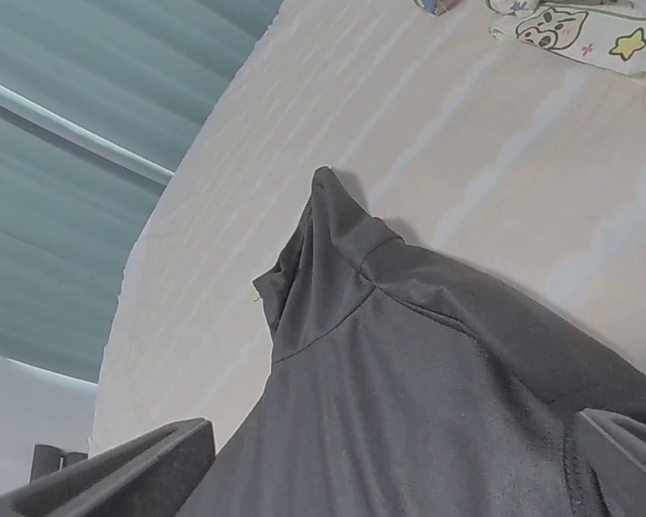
[request] From the camera's point of view, is the point at (53,65) or the point at (119,291) farther away?
[reply] the point at (119,291)
[request] Which lies at a shorter distance from the camera: the point at (238,356) or the point at (566,274)?
[reply] the point at (566,274)
[request] I'd like the distance from the camera to the point at (179,314).
[reply] approximately 61.7 cm
[request] In this picture, how far from the camera is the point at (224,485)?
[reply] approximately 31.7 cm
[request] So how far away from us is the point at (163,24) in this picture?
[reply] approximately 125.8 cm
[request] Compute the norm of the vector from the point at (238,356) to the point at (53,65).
[reply] approximately 150.9 cm
